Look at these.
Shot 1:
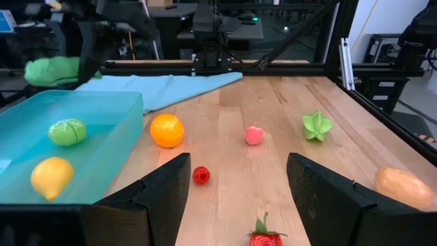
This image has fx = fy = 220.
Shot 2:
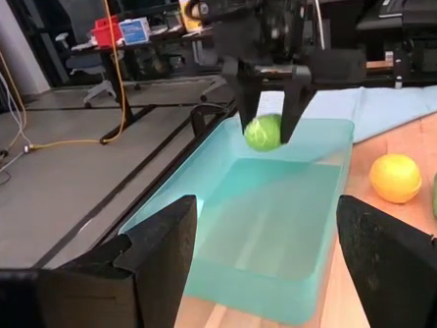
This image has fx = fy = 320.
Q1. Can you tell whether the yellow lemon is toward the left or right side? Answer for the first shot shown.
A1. left

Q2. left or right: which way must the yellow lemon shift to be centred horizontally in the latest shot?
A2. left

